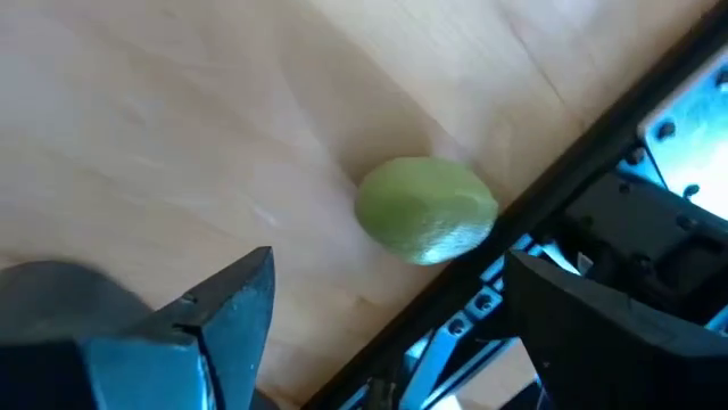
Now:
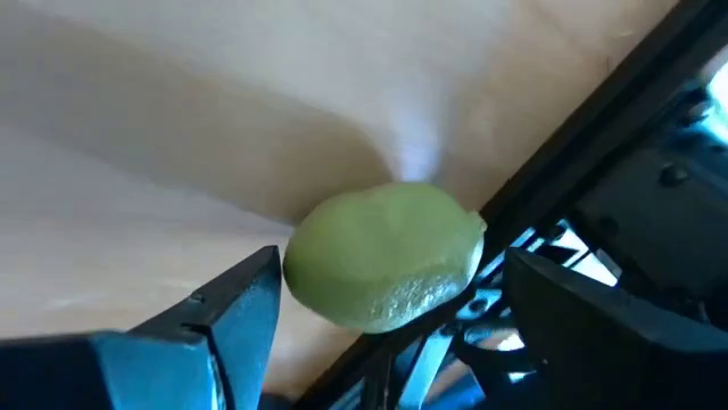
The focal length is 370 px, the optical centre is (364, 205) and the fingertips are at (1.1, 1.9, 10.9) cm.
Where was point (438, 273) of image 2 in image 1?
[469, 213]
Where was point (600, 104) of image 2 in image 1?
[579, 150]
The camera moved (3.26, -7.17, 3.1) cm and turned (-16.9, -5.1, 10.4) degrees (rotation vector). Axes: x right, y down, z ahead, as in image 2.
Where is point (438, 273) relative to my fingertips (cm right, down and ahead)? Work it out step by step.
In image 1: (469, 213)
Lens distortion: small
With the camera's turn undone = (469, 213) rotated by (16.9, 5.1, -10.4) degrees = (501, 76)
Disparity in y = 76 - 273 = -197 px
Pixels from centre = 76 - 205 = -129 px
Depth = (focal length × move down - pixels from centre × move ahead) / disparity = (370 × (-7.17) - (-129) × 3.1) / (-197) = (-2652.9 - (-399.9)) / (-197) = -2253 / (-197) = 11.4 cm
Right of the camera = (x - centre x) × depth / focal length = (438 - 364) × 11.4 / 370 = 2.3 cm
Down from the camera = (y - centre y) × depth / focal length = (273 - 205) × 11.4 / 370 = 2.1 cm
Offset = (right, down, depth) - fingertips = (2.3, 2.1, 11.4) - (1.1, 1.9, 10.9) = (1.2, 0.2, 0.5) cm
If I closed now, would that point be between the fingertips? yes
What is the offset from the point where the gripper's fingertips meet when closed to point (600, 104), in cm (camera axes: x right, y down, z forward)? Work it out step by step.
In image 1: (579, 150)
Lens distortion: small
With the camera's turn undone = (579, 150) rotated by (16.9, 5.1, -10.4) degrees = (627, -28)
Disparity in y = -28 - 104 = -132 px
Pixels from centre = -28 - 205 = -233 px
Depth = (focal length × move down - pixels from centre × move ahead) / disparity = (370 × (-7.17) - (-233) × 3.1) / (-132) = (-2652.9 - (-722.3)) / (-132) = -1930.6 / (-132) = 14.6 cm
Right of the camera = (x - centre x) × depth / focal length = (600 - 364) × 14.6 / 370 = 9.3 cm
Down from the camera = (y - centre y) × depth / focal length = (104 - 205) × 14.6 / 370 = -4.0 cm
Offset = (right, down, depth) - fingertips = (9.3, -4.0, 14.6) - (1.1, 1.9, 10.9) = (8.2, -5.9, 3.7) cm
If I closed now, would that point be between the fingertips? no
